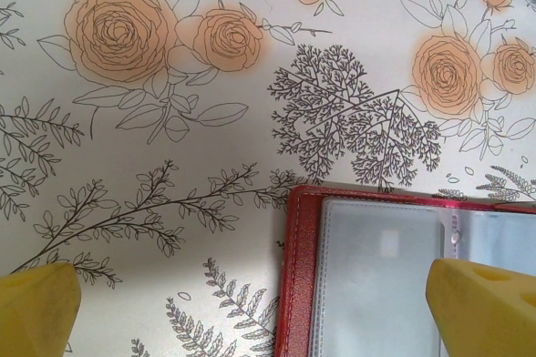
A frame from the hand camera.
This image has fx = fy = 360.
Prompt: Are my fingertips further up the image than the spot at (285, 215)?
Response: No.

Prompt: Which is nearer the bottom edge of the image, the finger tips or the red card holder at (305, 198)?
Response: The finger tips.

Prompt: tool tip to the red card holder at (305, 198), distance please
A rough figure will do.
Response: 5cm.

